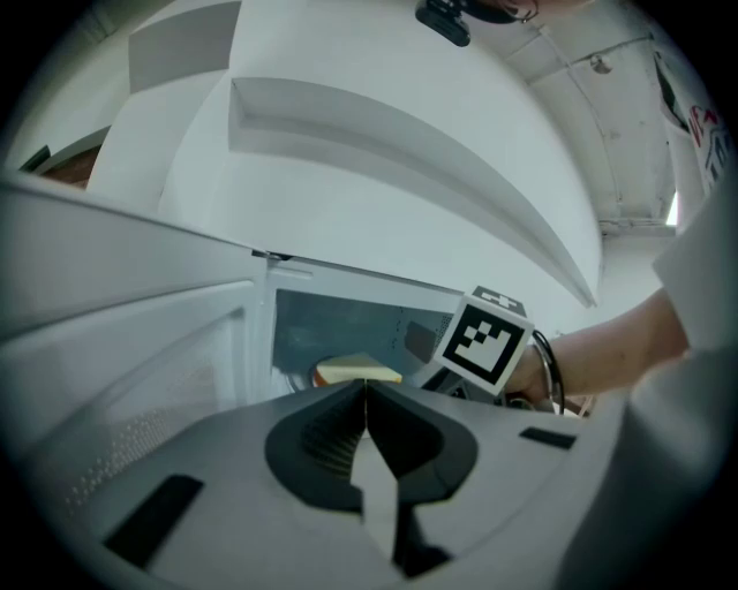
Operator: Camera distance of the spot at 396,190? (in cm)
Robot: Approximately 52.8 cm
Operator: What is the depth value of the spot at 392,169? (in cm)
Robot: Approximately 51.4 cm
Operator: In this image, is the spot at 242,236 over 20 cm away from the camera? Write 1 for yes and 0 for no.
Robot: 1
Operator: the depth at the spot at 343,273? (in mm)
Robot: Approximately 173 mm
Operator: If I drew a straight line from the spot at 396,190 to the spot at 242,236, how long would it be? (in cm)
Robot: Approximately 49.5 cm
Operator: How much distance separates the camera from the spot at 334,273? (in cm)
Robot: Approximately 17.1 cm
